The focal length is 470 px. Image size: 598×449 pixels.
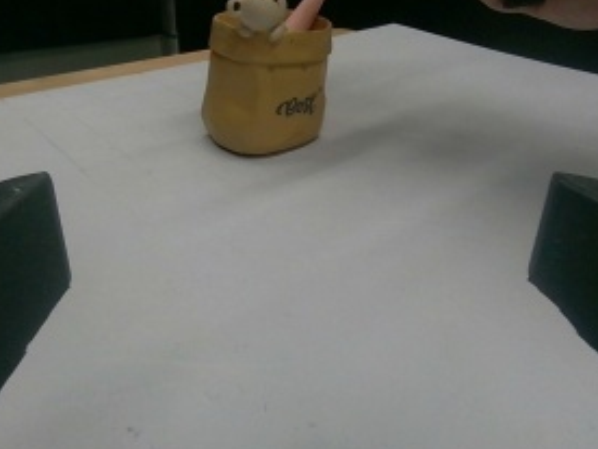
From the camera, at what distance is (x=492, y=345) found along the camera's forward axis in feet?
0.620

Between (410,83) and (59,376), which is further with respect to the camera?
(410,83)

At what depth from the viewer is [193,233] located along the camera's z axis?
23.4cm

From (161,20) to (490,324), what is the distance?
1.841 m

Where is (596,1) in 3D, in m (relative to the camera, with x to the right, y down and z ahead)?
(0.161, -0.121, 0.260)

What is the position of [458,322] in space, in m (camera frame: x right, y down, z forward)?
(0.066, 0.040, 0.199)

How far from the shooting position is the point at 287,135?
0.303m

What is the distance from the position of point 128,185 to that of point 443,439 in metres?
0.206

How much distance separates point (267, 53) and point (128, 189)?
0.366 ft

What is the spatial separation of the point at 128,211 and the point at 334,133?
16.8cm

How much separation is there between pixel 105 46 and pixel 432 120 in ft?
5.329

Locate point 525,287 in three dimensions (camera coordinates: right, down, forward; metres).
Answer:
(0.104, 0.029, 0.221)

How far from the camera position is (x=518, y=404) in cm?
16.7

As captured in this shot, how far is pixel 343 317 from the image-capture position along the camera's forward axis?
0.194 metres

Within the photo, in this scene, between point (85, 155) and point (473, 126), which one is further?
point (473, 126)

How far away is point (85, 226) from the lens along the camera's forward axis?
0.758 feet

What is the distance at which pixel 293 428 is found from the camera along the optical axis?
0.151 meters

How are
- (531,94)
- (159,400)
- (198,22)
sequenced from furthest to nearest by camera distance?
(198,22), (531,94), (159,400)

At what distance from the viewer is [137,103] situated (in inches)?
14.75

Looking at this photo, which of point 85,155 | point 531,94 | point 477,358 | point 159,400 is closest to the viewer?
point 159,400

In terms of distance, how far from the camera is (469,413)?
0.532 ft

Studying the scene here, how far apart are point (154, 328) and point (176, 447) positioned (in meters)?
0.051

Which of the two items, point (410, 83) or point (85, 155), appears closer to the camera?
point (85, 155)
